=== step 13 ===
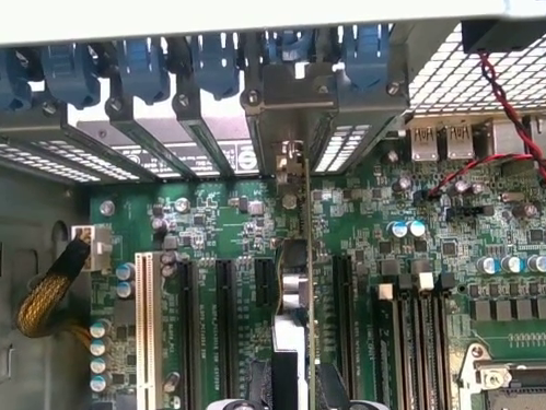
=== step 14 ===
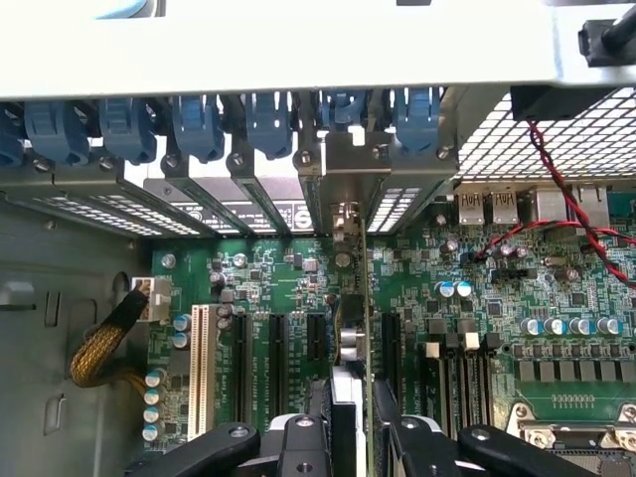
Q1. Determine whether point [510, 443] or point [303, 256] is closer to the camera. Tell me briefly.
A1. Point [510, 443] is closest.

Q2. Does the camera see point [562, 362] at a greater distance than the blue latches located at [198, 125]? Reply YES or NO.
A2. YES.

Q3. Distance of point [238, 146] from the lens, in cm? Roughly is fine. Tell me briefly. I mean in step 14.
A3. 12 centimeters or so.

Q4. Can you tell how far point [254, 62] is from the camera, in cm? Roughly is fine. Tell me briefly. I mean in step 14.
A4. Depth: 8 centimeters.

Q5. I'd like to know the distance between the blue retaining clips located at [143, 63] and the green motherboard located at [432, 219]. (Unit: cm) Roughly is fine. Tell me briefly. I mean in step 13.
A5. 17 centimeters or so.

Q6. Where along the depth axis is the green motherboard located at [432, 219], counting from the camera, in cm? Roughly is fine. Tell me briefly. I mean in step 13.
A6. That's 23 centimeters.

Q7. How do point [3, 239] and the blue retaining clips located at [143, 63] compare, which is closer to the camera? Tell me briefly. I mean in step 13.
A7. The closer one is the blue retaining clips located at [143, 63].

